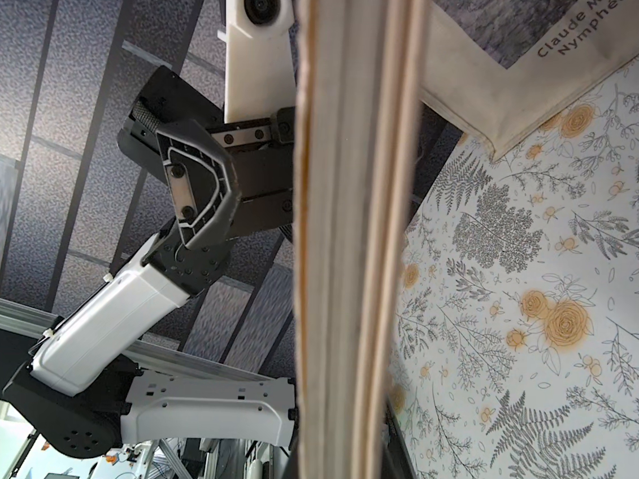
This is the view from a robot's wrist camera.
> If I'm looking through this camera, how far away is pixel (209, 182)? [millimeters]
Pixel (209, 182) sits about 215mm away.
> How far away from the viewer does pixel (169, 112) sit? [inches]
11in, roughly.
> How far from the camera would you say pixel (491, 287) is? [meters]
It's roughly 0.45m from the lens.
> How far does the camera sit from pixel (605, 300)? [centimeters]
Roughly 32cm from the viewpoint.
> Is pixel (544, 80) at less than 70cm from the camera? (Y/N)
Y
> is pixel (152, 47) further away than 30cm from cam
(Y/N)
Y
